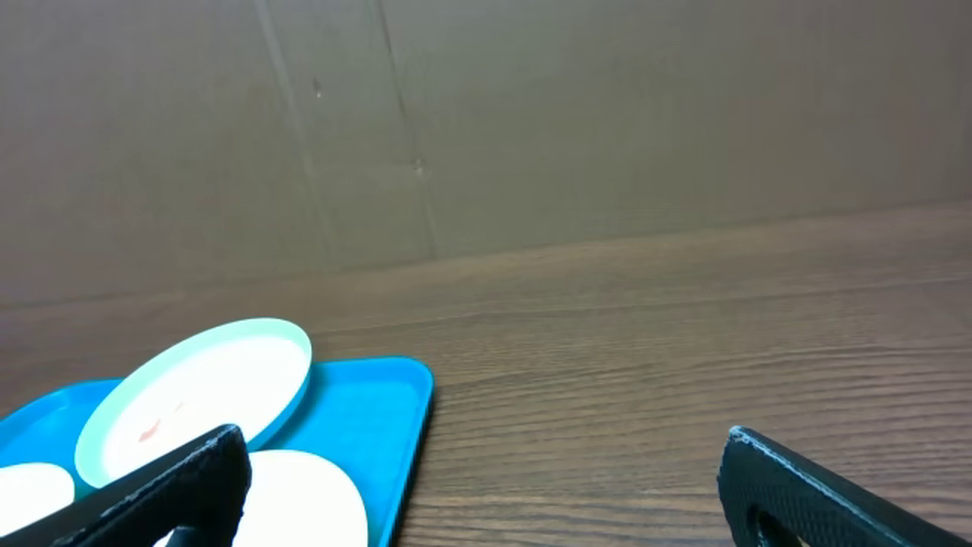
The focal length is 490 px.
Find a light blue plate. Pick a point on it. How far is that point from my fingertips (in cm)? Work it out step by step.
Where the fingertips would meet: at (480, 452), depth ≈ 9.5 cm
Light blue plate: at (199, 386), depth ≈ 45.2 cm
Ahead = object depth - fingertip depth = 45.2 - 9.5 = 35.7 cm
Right of the fingertips ≈ -26.0 cm
Down from the fingertips ≈ 7.2 cm
Straight-line distance = √(ahead² + right² + down²) = √(35.7² + (-26.0)² + 7.2²) = 44.7 cm
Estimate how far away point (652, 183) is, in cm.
57.9
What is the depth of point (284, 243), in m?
0.676
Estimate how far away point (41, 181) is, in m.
0.681
